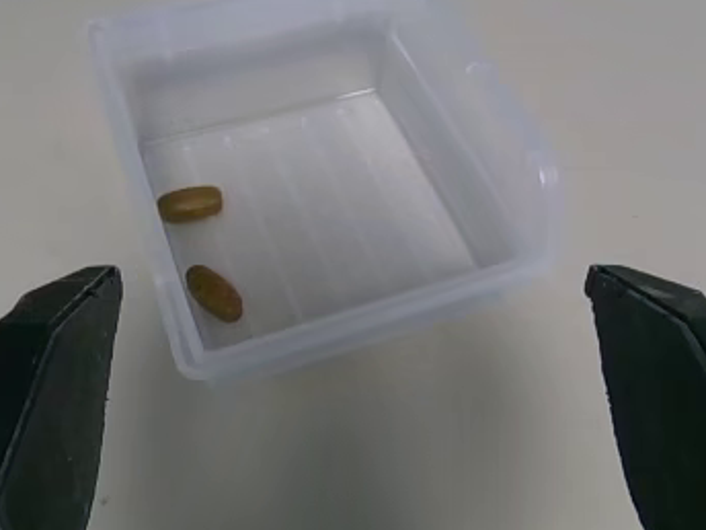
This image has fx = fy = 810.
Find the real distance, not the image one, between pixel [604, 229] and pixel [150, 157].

approximately 5.7 in

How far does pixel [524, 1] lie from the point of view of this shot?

approximately 12.7 in

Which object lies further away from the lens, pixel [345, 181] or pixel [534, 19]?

pixel [534, 19]

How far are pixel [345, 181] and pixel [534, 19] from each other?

approximately 4.7 in

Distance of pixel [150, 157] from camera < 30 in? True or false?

true

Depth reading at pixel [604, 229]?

approximately 10.0 in

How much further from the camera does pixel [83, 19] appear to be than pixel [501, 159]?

approximately 2.0 in

